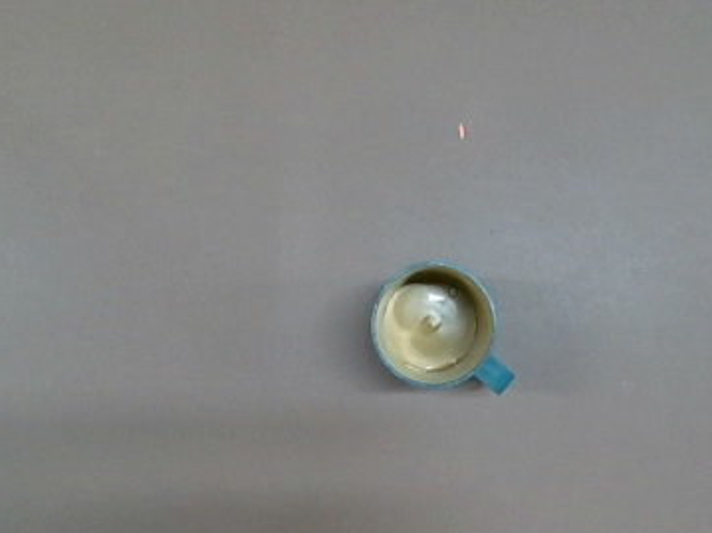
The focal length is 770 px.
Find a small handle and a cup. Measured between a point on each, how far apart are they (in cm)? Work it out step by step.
Small handle: at (492, 373), depth ≈ 56.5 cm
Cup: at (435, 323), depth ≈ 57.6 cm
Gap across the image ≈ 5.6 cm
Depth gap = 57.6 - 56.5 = 1.1 cm
Distance = √(gap across the image² + depth gap²) = √(5.6² + 1.1²) = 5.7 cm
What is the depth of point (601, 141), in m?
0.584
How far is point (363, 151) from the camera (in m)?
0.586
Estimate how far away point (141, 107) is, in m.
0.585
